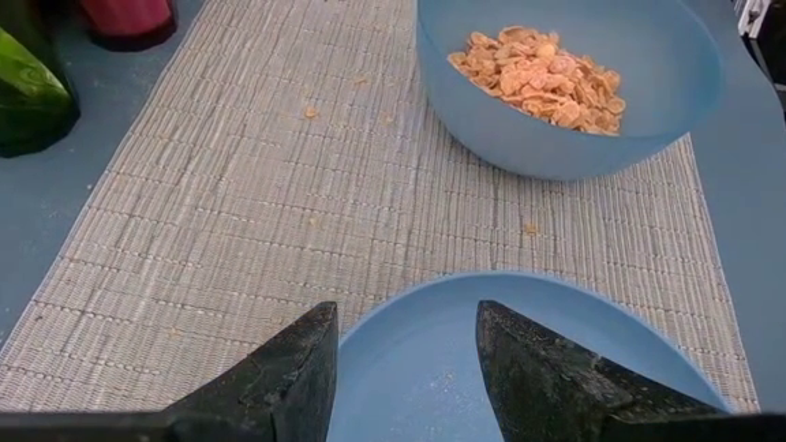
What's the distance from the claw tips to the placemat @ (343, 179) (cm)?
16.0
